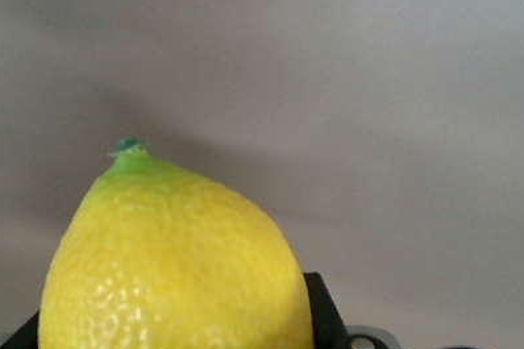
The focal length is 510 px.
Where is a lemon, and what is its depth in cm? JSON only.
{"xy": [177, 306], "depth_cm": 10.5}
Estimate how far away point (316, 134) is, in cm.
21.4
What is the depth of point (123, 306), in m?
0.105
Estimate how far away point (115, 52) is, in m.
0.203
